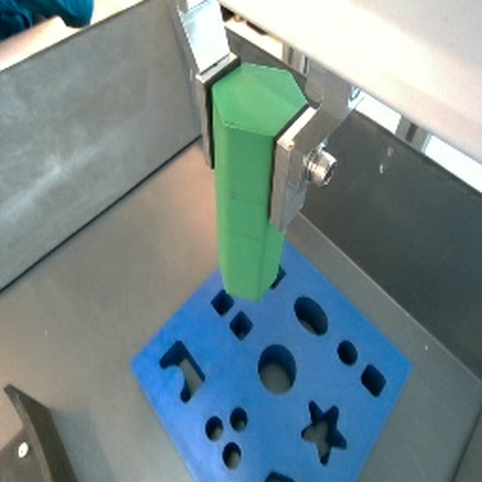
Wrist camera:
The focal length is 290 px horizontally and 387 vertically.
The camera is 0.380 meters above the table.
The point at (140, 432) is 0.000 meters above the table.
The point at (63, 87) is 0.145 meters above the table.
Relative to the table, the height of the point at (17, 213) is 0.058 meters.
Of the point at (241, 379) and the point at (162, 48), the point at (241, 379) is lower.
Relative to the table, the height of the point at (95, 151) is 0.066 meters.
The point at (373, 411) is 0.049 meters above the table.
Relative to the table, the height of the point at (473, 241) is 0.123 meters.
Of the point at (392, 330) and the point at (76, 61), the point at (76, 61) is higher.
